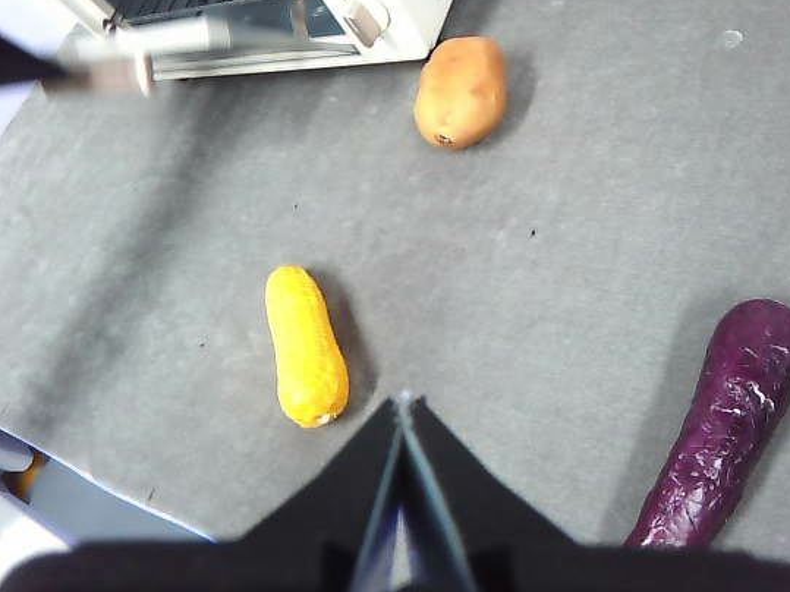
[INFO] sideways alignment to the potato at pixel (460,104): right 0.037 m
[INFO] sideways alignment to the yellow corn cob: left 0.062 m
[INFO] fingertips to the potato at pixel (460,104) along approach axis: 0.352 m
